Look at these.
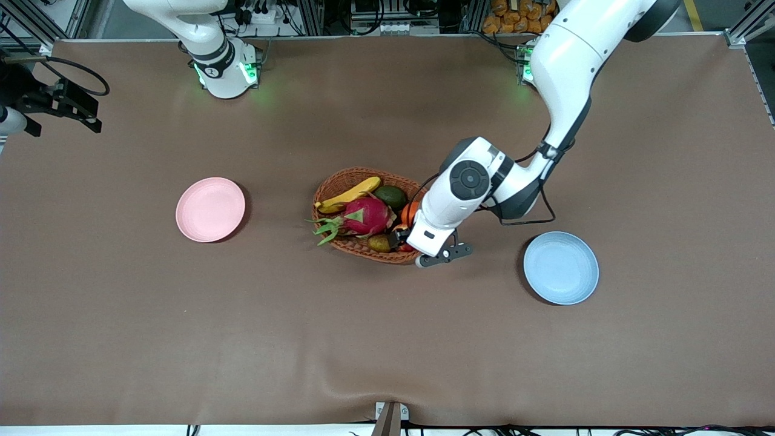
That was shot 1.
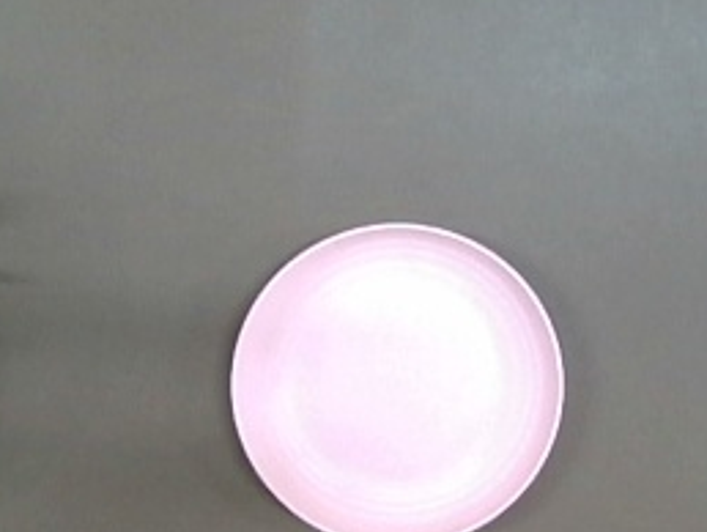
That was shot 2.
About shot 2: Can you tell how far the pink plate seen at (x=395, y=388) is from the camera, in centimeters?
64.3 cm
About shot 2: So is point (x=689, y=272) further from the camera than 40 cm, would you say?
yes
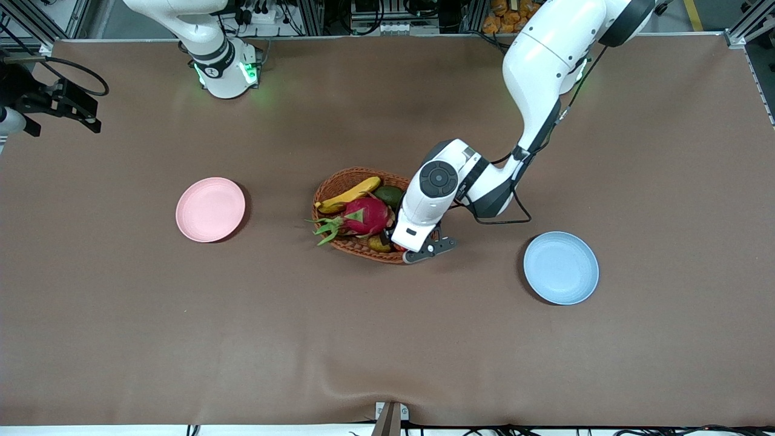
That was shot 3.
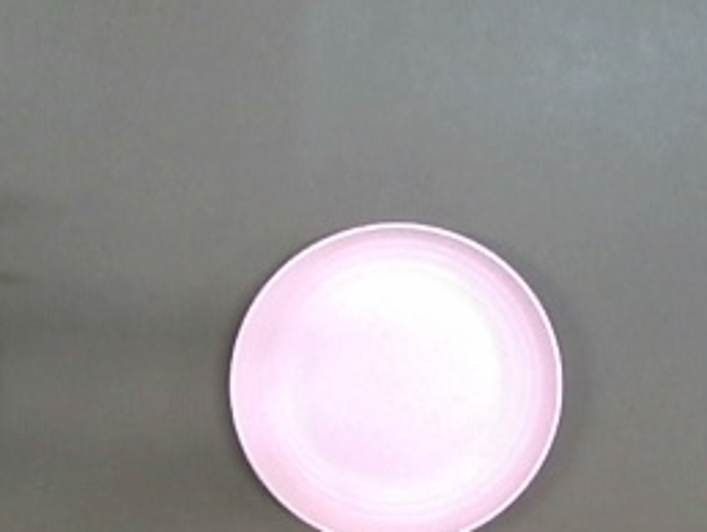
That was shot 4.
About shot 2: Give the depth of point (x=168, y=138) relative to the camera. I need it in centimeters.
64.8 cm
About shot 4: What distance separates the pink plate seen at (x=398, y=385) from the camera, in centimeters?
64.3 cm
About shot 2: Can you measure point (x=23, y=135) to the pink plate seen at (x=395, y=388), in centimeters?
26.6 cm
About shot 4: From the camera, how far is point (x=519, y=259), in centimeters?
64.0 cm
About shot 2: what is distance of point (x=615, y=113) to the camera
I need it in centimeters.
63.0 cm
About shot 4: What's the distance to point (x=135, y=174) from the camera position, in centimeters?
65.1 cm
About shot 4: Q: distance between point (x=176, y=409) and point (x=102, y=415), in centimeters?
4.6 cm
